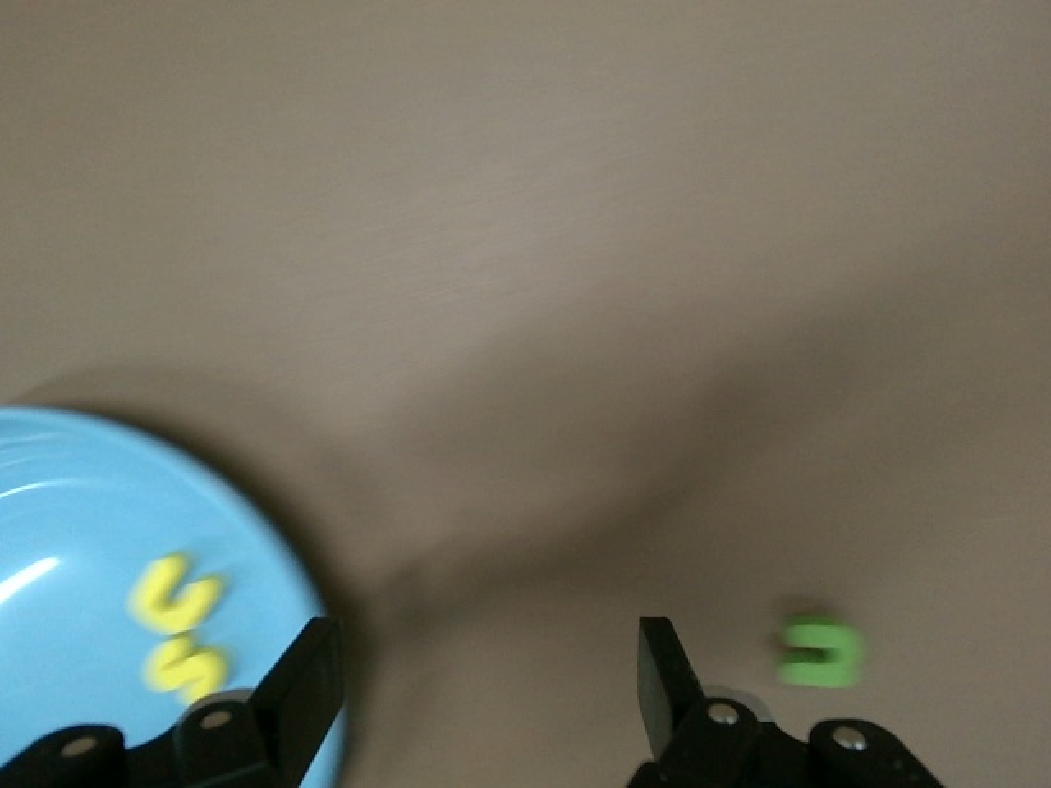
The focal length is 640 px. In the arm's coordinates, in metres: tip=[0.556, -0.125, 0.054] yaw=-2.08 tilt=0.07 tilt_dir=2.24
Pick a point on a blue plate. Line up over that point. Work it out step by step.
Blue plate: at (140, 567)
Where the gripper would land: (506, 548)
Error right in the picture ≈ -0.130 m
Error up in the picture ≈ -0.004 m
Picture right, in the arm's axes = (cos(yaw), sin(yaw)) = (cos(-2.08), sin(-2.08)) = (-0.487, -0.873)
Picture up, in the arm's axes = (-sin(yaw), cos(yaw)) = (0.873, -0.487)
Move = error right × picture right + error up × picture up = -0.130 × (-0.487, -0.873) + (-0.004) × (0.873, -0.487) = (0.060, 0.115) m
Goal = tip + move = (0.556, -0.125) + (0.060, 0.115) = (0.616, -0.010) m
Distance to move = √(0.060² + 0.115²) = 0.130 m
Lined up to begin with (within 0.02 m)? 0.130 ≥ 0.02, so no
